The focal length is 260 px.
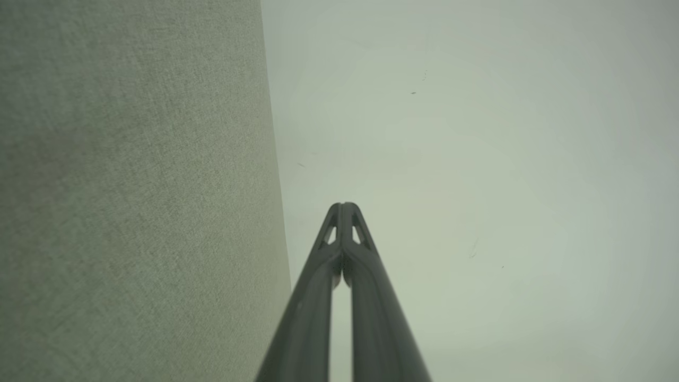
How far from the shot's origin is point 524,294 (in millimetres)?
686

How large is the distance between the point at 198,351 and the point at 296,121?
0.451 m

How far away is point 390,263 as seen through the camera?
70.9 centimetres

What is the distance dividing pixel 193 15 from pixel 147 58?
0.160ft

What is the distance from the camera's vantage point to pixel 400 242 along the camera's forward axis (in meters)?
0.681

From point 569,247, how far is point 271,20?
33.88 inches

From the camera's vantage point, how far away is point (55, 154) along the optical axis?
8.8cm

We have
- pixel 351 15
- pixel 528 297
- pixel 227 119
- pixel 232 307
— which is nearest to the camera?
pixel 227 119

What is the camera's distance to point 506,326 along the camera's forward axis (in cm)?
73.6

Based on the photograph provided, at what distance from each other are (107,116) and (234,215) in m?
0.138

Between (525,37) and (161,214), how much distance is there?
0.596 meters

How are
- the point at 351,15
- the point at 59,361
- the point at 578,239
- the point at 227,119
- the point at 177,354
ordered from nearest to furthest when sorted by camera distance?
the point at 59,361 < the point at 177,354 < the point at 227,119 < the point at 351,15 < the point at 578,239

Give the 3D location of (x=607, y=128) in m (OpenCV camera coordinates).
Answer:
(0.553, -0.112, 0.490)

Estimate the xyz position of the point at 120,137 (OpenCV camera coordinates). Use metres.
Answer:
(-0.095, -0.021, 0.111)

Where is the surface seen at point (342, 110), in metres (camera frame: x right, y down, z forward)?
(0.014, -0.153, 0.534)

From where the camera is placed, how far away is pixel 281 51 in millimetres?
492

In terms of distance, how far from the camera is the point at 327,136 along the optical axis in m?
0.564

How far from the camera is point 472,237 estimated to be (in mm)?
644

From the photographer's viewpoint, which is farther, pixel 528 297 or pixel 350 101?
pixel 528 297

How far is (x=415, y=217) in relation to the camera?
64.1 centimetres

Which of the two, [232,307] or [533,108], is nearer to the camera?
[232,307]

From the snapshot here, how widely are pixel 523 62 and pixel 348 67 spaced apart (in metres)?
0.322

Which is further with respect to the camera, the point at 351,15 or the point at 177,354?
the point at 351,15
